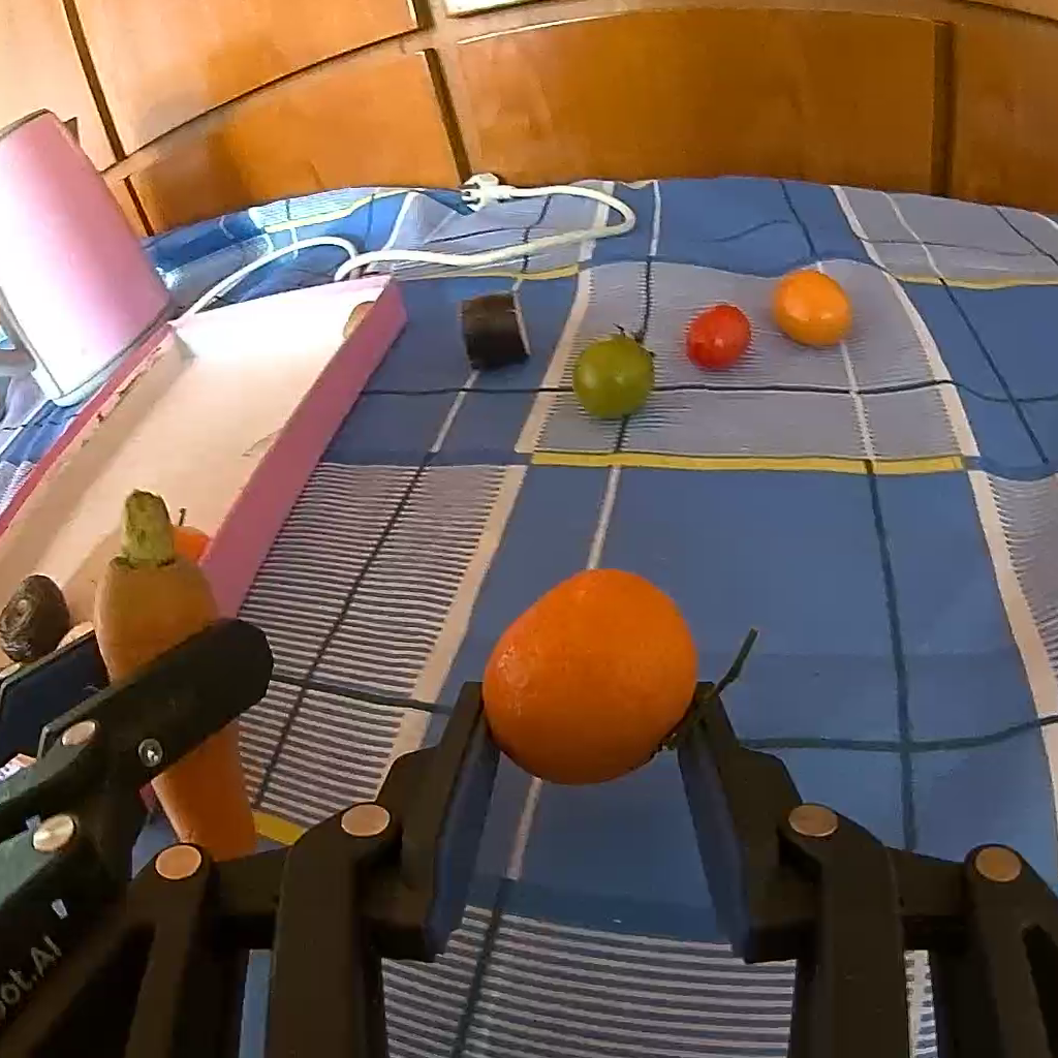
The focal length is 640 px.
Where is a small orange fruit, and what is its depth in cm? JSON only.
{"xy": [813, 307], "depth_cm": 25.4}
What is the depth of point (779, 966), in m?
0.109
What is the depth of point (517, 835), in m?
0.141
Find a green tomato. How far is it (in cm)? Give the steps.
Position in the image: (614, 374)
Endpoints: (574, 396), (654, 357)
Size in the image = √((654 − 574)² + (396 − 357)²) = 89 px
Actual size ≈ 3.5 cm
Depth = focal length × actual size ÷ size in the image = 640 × 3.5 ÷ 89 = 25.2 cm
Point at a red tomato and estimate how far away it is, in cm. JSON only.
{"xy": [717, 336], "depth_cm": 25.4}
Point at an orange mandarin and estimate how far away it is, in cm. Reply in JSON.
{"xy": [591, 677], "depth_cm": 9.6}
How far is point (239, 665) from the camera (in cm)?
11.2
